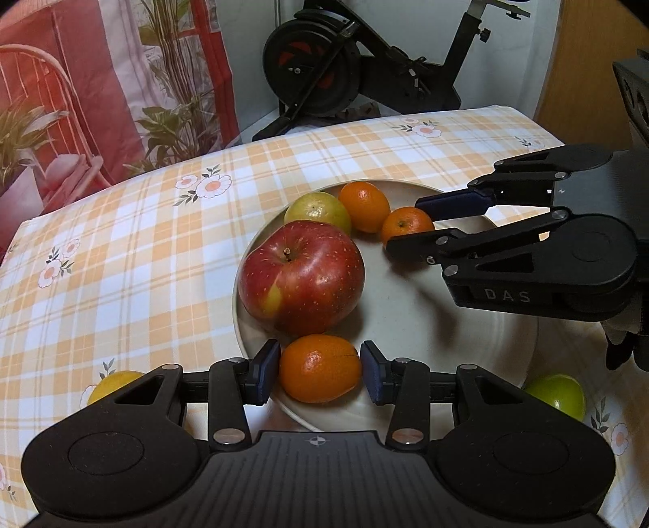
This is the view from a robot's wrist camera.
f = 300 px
Input: Relative to the camera, what is the 3D location of the red apple? Give three values in cm along the axes x right, y down, z forward.
Output: (-0.7, 0.3, 14.2)
